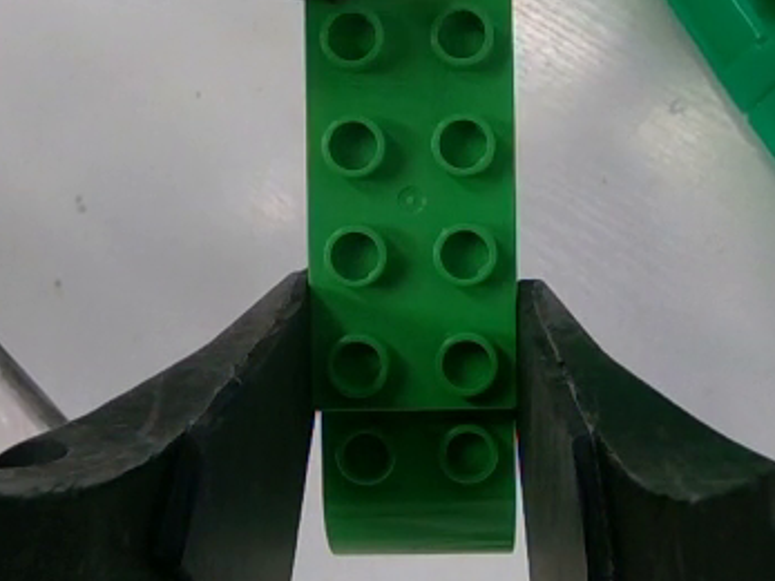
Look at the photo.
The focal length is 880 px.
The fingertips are 196 millimetres off the table.
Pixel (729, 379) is 0 millimetres above the table.
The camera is 335 millimetres above the table.
